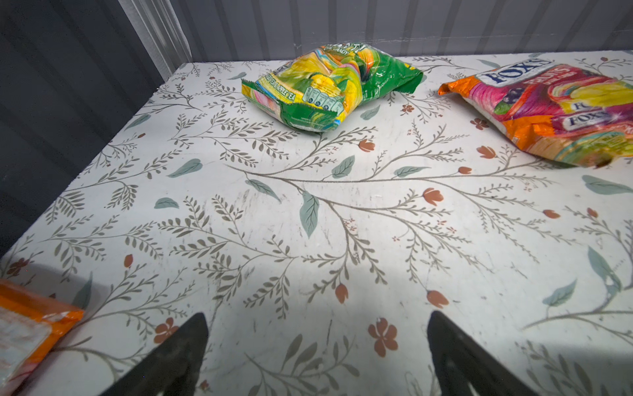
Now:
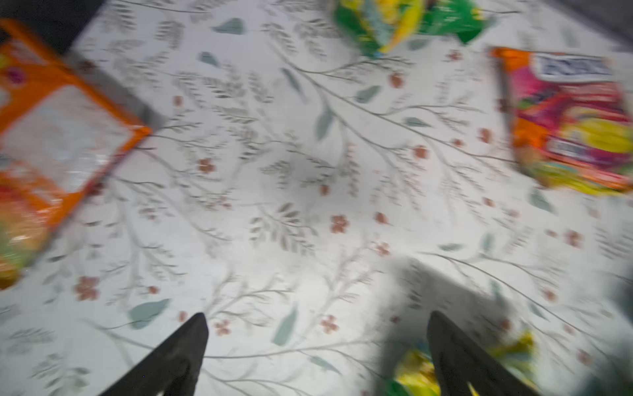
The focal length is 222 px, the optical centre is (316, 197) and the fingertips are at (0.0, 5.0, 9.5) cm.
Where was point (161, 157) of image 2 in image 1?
[97, 349]
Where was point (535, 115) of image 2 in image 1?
[524, 109]
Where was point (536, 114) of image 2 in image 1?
[523, 108]
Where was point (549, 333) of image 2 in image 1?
out of view
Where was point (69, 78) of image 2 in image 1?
out of view
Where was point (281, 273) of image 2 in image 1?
out of view
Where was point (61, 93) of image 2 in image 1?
out of view
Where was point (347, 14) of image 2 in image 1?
[294, 108]
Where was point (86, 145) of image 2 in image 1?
out of view
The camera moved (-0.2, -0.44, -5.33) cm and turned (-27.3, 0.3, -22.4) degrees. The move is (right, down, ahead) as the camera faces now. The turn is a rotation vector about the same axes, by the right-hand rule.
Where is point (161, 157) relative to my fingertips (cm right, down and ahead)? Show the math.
In image 1: (97, 349)
Lens distortion: small
With the camera's turn undone = (97, 349) rotated by (27.3, -0.3, 22.4) degrees = (98, 147)
Shift in x = 98 - 161 = -63 px
Pixels from centre = 98 - 316 = -218 px
Depth = (focal length × move right - pixels from centre × move ahead) / shift = (222 × (-0.2) - (-218) × (-5.33)) / (-63) = (-44.4 - 1161.94) / (-63) = -1206.34 / (-63) = 19.1 cm
Right of the camera ≈ -13.4 cm
Down from the camera ≈ -3.2 cm
From the fingertips = (right, down, depth) - fingertips = (-13.4, -3.2, 19.1) - (0.0, 5.0, 9.5) = (-13.4, -8.2, 9.6) cm
Is that point where the fingertips would close? no
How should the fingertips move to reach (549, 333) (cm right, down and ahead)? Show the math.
In image 1: out of view, so can't triangulate
Depth by eye ≈ 20.3 cm
Right of the camera ≈ 21.4 cm
Down from the camera ≈ 11.6 cm
From the fingertips = (right, down, depth) - fingertips = (21.4, 11.6, 20.3) - (0.0, 5.0, 9.5) = (21.4, 6.6, 10.8) cm
Is that point where the fingertips would close? no
